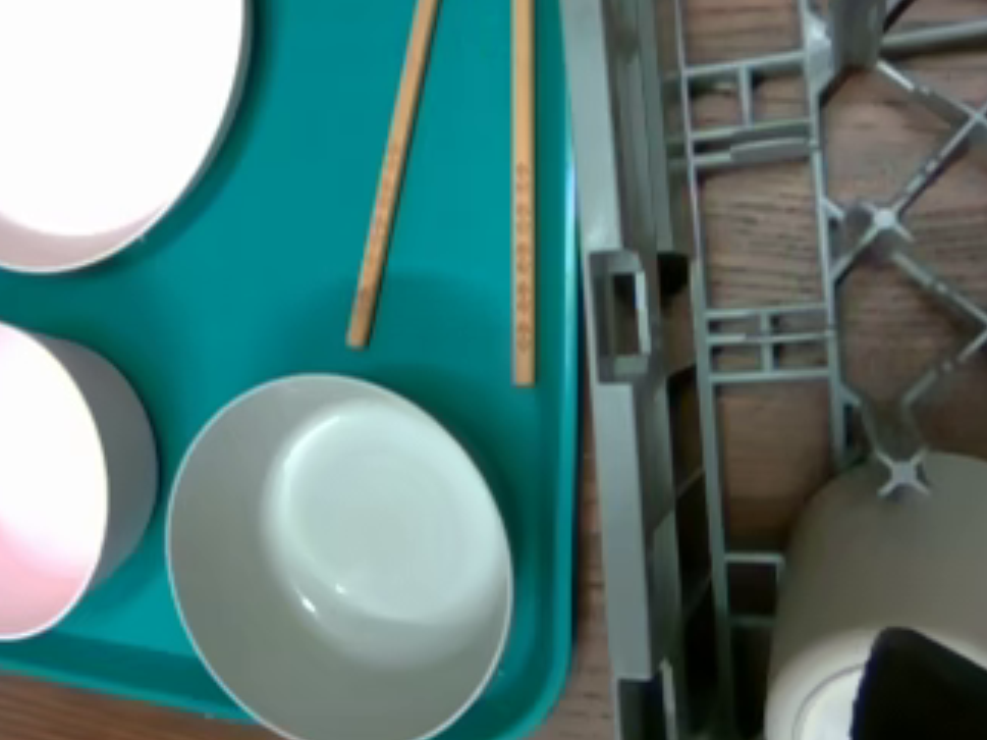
Reaching the smooth round pale-pink plate at pixel (65, 13) means the fingers travel 128 mm left, 17 mm up and 338 mm forward.
The approach-axis offset between the TCP and the bowl at pixel (337, 536) is 217 mm.
